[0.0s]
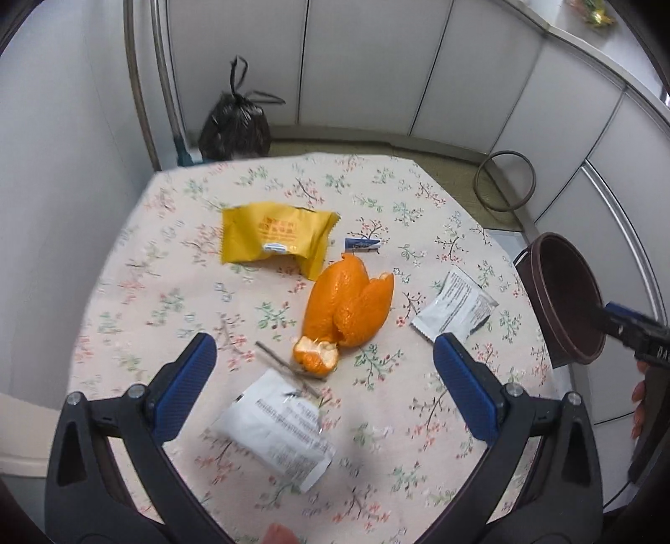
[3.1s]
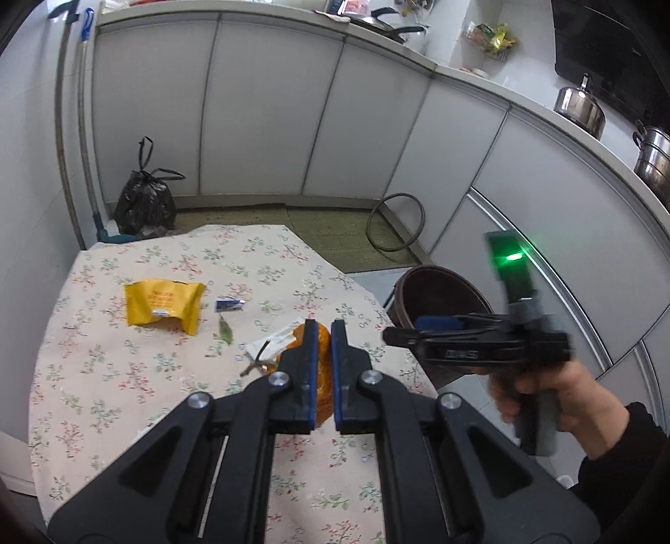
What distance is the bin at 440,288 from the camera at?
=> Roughly 55.9cm from the viewpoint.
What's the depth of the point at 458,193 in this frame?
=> Close to 76.9cm.
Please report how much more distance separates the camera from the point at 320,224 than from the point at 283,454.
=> The point at 320,224 is farther by 78.9cm.
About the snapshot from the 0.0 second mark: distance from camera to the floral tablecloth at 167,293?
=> Close to 23.9cm.
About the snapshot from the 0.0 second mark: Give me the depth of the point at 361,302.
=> It's about 21.8cm away.
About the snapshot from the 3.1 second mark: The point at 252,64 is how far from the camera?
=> Roughly 57.2cm.
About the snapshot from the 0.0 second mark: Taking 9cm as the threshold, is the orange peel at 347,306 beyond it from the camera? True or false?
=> true
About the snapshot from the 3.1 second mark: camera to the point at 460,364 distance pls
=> I'd estimate 15.5cm.
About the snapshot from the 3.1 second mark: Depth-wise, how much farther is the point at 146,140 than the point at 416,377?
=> About 18.6cm.
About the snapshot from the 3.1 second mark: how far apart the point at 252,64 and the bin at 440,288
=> Looks like 80.7cm.
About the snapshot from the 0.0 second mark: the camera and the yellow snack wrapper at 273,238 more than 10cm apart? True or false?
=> true
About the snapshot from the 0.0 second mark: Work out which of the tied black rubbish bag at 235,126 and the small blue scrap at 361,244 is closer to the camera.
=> The small blue scrap, by the look of it.
